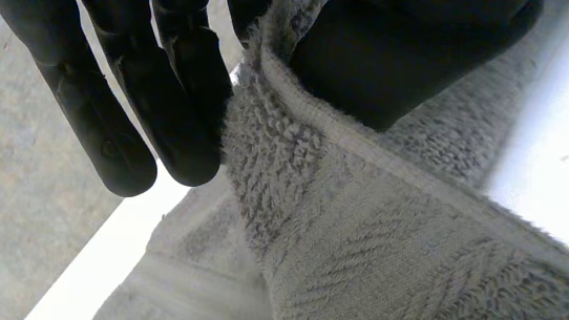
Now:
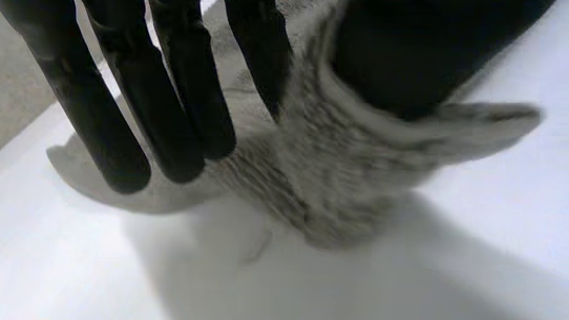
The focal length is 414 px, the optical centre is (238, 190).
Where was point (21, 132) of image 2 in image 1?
[46, 294]
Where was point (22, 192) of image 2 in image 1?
out of view
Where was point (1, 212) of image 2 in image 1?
out of view
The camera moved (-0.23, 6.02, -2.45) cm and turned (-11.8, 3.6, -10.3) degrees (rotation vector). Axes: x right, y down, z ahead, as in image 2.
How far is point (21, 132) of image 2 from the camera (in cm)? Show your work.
In image 1: (46, 294)
Lens distortion: small
Corrected for the turn = (46, 294) rotated by (11.8, -3.6, 10.3) degrees = (10, 171)
Shift in y = 171 - 132 = 39 px
Pixels from centre = 171 - 190 = -19 px
Depth = (focal length * move down - pixels from centre * move ahead) / shift = (414 * 6.02 - (-19) * (-2.45)) / 39 = (2492.28 - 46.55) / 39 = 2445.73 / 39 = 62.7 cm
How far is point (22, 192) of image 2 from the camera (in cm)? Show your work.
In image 1: out of view, so can't triangulate
Depth by eye ≈ 41.9 cm
